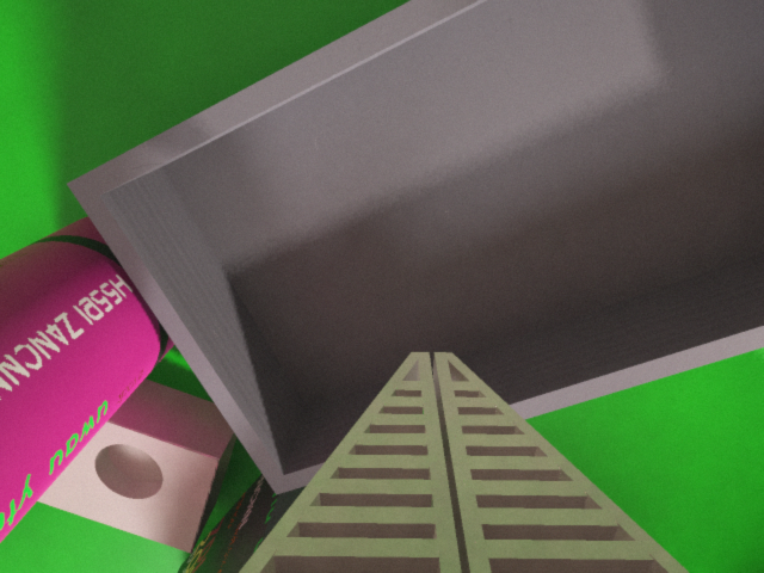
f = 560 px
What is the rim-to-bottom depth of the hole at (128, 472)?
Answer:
approx. 9 mm
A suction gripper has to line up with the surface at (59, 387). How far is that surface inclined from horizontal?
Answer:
approx. 90°
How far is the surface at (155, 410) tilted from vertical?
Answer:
approx. 0°
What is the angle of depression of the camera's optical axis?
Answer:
approx. 65°
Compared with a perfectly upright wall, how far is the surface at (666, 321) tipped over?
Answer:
approx. 0°
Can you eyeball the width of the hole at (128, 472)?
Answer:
approx. 26 mm
